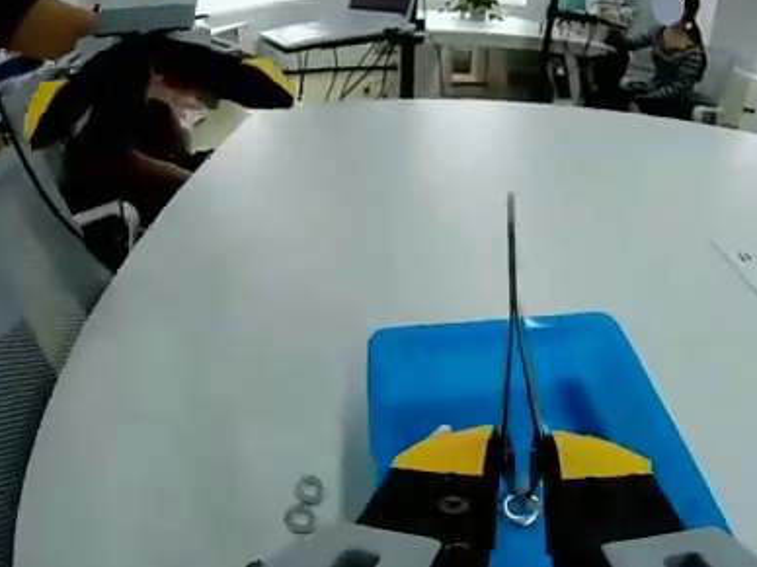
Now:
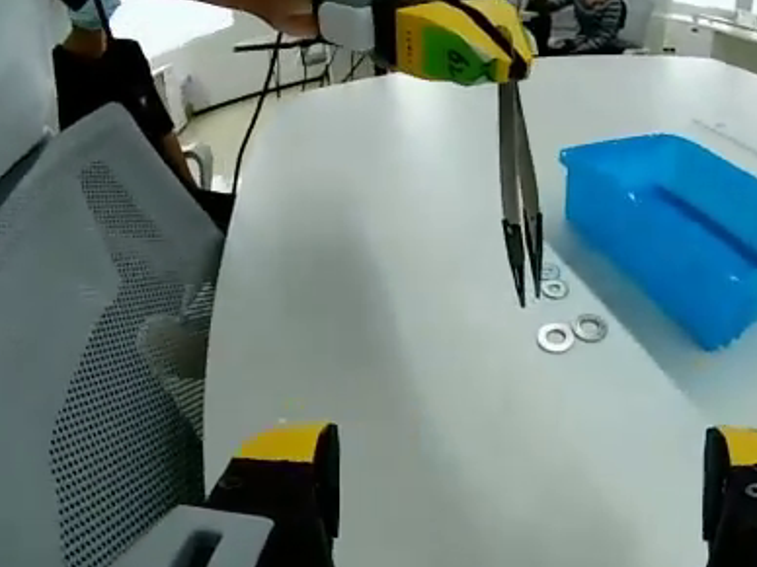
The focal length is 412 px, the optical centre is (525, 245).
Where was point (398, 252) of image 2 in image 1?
[200, 387]
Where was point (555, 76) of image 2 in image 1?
[567, 139]
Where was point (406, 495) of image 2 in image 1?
out of view
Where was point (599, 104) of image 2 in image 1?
[595, 194]
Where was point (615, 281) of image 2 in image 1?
hidden
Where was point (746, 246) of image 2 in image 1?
hidden
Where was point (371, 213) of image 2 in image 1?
[212, 317]
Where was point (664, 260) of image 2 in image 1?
out of view
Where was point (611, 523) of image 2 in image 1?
out of view
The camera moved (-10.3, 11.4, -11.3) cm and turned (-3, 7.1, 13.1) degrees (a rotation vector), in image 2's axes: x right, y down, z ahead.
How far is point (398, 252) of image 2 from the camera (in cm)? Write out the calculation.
In image 1: (200, 387)
Lens distortion: too large to triangulate
Depth: about 27.0 cm
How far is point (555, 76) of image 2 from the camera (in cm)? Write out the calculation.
In image 1: (567, 139)
Lens distortion: too large to triangulate
Depth: about 69.2 cm
